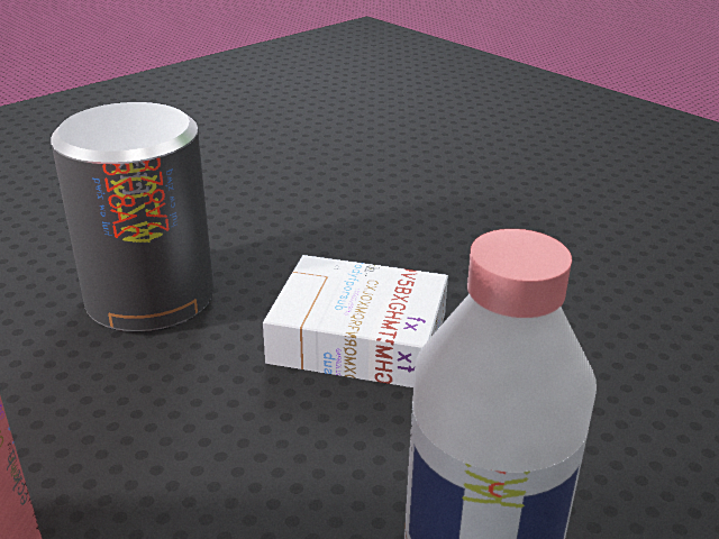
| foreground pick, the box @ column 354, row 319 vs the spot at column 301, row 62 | box @ column 354, row 319 |
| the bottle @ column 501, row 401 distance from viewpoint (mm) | 245 |
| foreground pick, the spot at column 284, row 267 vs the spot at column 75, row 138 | spot at column 75, row 138 |
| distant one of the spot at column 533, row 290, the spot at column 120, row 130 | spot at column 120, row 130 |
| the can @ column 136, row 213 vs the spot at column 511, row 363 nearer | spot at column 511, row 363 |
